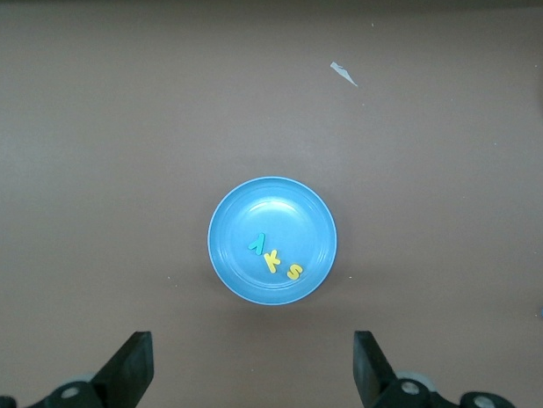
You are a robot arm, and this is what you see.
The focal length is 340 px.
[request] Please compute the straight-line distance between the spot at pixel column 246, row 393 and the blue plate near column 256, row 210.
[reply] 29.9 centimetres
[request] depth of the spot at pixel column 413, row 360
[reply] 53.1 centimetres
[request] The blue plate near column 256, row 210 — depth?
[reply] 53.9 centimetres
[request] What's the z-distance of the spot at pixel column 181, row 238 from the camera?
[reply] 55.2 centimetres
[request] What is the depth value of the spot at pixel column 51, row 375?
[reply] 56.6 centimetres
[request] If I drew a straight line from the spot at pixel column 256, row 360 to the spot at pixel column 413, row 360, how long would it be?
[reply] 25.1 centimetres
